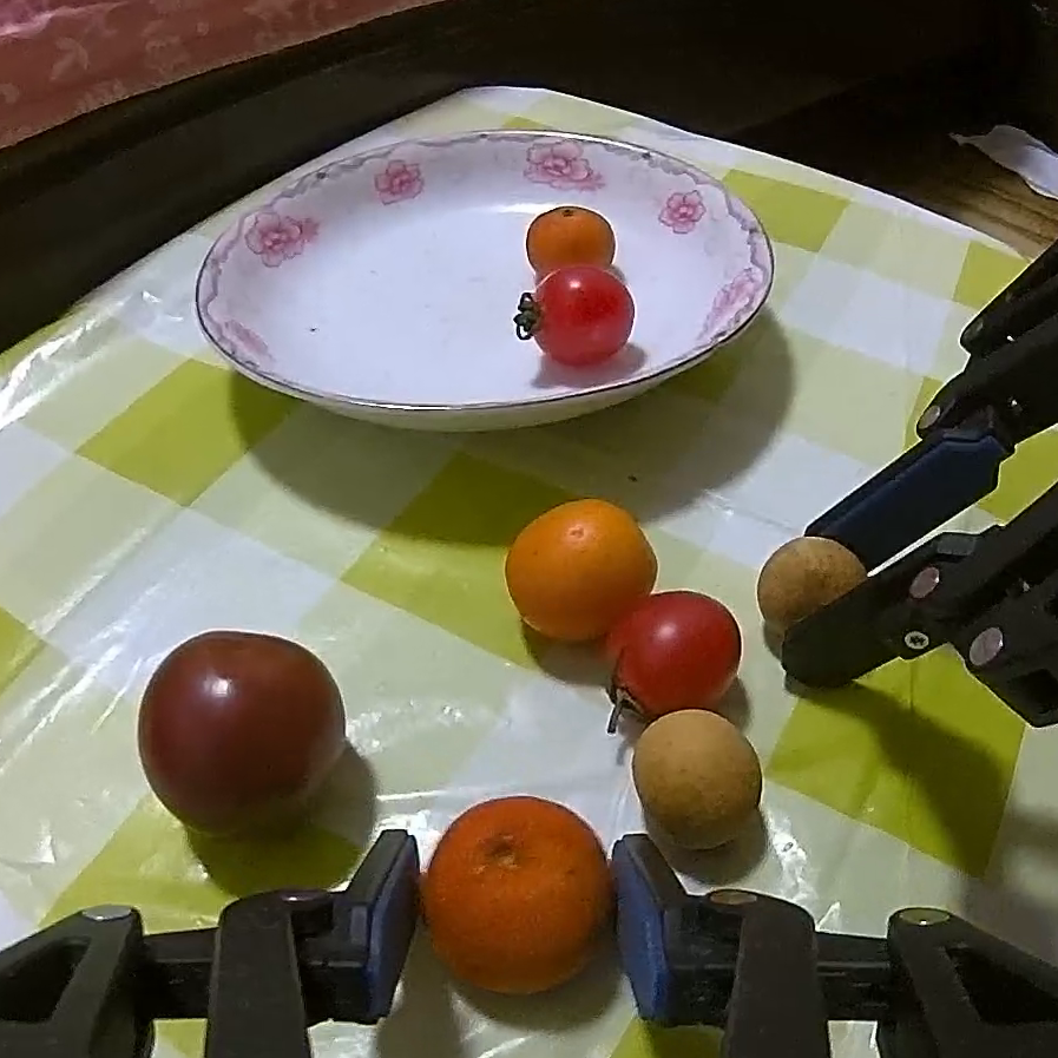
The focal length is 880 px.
From this photo, how wide is the orange near <518, 887>? Roughly is fine.
Answer:
1 in
Where along the depth axis is the white floral plate near <367, 290>, counting from the camera? Roughly is fine.
Answer:
11 in
Which is closer to where the photo was taken from, the red tomato near <577, 311> or the brownish fruit near <243, 716>?
Answer:
the brownish fruit
